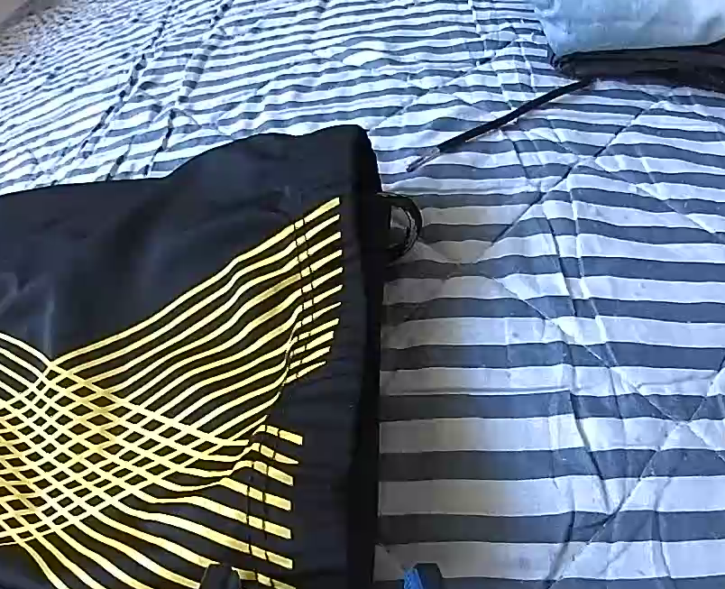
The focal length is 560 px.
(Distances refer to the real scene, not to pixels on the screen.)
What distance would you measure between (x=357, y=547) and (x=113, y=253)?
0.162 meters

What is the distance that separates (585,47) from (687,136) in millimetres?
73

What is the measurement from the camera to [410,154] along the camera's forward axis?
272 mm

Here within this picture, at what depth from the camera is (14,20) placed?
866 millimetres

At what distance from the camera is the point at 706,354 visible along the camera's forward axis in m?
0.177

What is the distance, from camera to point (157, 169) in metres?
0.312

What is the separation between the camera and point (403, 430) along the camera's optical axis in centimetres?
17.8

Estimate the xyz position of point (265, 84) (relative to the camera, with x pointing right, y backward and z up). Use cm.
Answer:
(-6.1, -35.7, 14.4)

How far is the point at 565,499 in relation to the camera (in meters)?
0.153

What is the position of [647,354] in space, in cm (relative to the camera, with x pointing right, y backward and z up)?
(10.1, -18.1, -1.6)

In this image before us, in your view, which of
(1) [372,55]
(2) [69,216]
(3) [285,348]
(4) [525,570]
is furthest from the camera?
(1) [372,55]

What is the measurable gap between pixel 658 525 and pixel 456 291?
111 mm

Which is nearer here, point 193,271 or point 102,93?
point 193,271

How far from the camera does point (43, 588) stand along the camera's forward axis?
14.6cm

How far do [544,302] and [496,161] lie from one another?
3.51 inches

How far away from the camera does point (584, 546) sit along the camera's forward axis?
14.2 cm

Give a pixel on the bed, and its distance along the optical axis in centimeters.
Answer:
[679, 350], 18.0 centimeters

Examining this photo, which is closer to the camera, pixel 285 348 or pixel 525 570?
pixel 525 570
